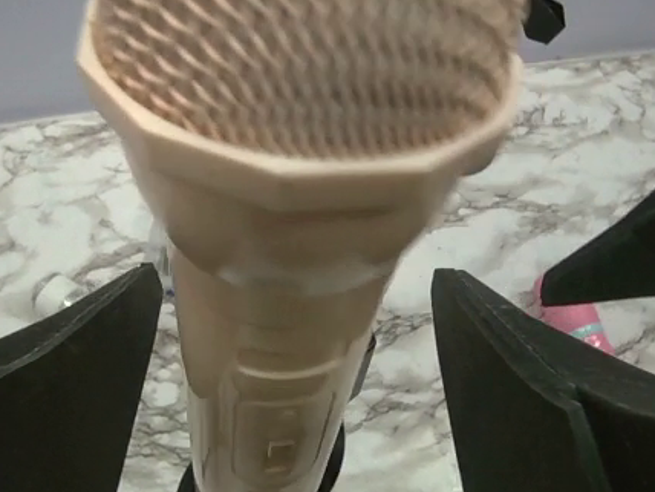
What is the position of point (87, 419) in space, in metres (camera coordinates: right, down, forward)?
(-0.042, 0.031, 0.107)

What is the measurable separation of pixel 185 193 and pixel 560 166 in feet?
2.323

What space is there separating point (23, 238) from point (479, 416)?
579 millimetres

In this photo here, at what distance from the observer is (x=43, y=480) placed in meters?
0.091

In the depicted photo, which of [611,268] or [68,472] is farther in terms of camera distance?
[611,268]

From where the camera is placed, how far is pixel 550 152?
2.342ft

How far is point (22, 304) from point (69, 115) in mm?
242

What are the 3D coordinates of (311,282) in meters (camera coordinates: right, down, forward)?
(-0.002, 0.004, 0.073)

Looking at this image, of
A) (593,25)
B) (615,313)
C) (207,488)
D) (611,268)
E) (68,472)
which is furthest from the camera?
(593,25)

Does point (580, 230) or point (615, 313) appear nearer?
point (615, 313)

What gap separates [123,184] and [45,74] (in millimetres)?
151

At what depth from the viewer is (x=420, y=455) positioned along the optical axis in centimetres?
50.9

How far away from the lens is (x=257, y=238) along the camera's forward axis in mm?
65

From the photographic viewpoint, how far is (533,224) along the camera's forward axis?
0.651 meters

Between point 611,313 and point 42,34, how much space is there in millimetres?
641

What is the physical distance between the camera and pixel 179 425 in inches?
19.88

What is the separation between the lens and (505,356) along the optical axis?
0.095 m

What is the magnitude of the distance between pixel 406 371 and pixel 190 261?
19.38 inches

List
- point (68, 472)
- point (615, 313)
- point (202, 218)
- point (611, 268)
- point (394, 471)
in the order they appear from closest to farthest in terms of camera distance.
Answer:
1. point (202, 218)
2. point (68, 472)
3. point (611, 268)
4. point (394, 471)
5. point (615, 313)

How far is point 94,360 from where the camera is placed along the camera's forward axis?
0.110 meters

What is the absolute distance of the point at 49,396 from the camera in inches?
3.65

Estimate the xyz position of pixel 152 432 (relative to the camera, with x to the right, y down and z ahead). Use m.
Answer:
(-0.144, 0.153, 0.500)

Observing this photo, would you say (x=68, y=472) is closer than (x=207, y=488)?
Yes
